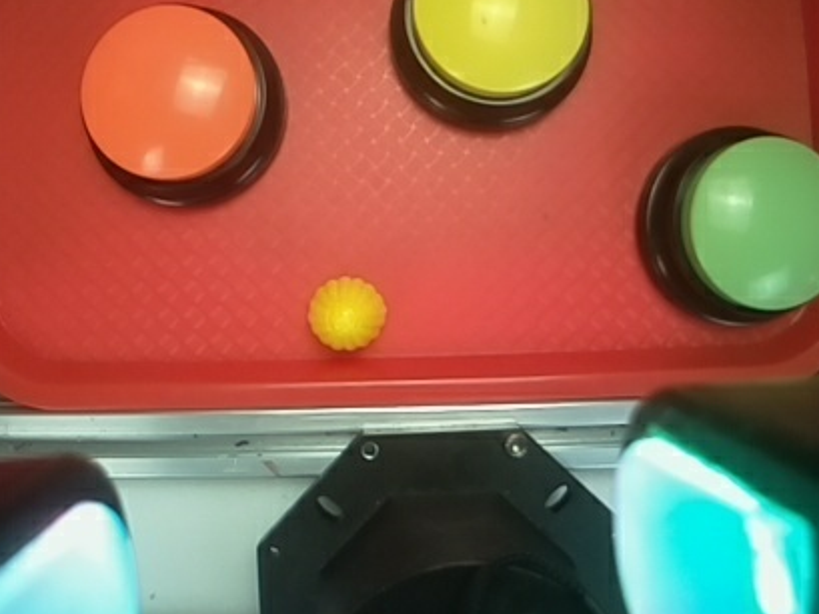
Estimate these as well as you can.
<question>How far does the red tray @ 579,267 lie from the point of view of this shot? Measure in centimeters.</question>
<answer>28.3 centimeters</answer>
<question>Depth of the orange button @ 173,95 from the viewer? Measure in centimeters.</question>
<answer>24.9 centimeters</answer>
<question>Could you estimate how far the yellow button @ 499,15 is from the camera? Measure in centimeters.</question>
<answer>25.1 centimeters</answer>
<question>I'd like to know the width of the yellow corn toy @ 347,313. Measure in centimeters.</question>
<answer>3.1 centimeters</answer>
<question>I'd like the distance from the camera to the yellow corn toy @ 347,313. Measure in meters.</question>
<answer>0.263 meters</answer>
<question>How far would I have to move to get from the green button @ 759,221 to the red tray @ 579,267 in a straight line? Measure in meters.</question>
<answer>0.072 meters</answer>
